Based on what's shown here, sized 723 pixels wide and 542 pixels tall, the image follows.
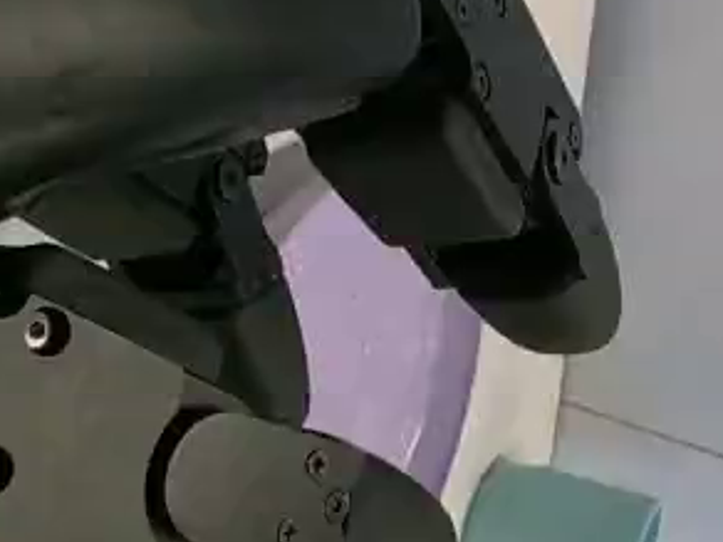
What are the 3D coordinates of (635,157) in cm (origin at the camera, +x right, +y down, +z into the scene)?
(15.0, -6.2, 52.9)

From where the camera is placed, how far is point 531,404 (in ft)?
1.875

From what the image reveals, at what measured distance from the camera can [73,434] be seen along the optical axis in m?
0.098

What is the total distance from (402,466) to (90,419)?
0.997 feet

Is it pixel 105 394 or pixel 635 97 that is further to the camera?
pixel 635 97

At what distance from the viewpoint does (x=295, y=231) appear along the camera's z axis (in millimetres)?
260

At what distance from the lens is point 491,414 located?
51.3 centimetres

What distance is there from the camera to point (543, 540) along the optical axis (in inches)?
19.46

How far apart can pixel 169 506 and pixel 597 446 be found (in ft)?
1.788

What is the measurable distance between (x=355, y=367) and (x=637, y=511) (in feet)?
0.696

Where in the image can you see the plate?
[370,436]

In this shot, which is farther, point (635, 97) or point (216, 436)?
point (635, 97)

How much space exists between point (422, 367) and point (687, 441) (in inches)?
10.35

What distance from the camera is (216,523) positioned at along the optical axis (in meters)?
0.110

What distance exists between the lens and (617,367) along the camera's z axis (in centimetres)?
58.5

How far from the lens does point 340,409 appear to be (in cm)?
35.2

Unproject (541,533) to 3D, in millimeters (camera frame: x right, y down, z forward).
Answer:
(93, 137, 496)
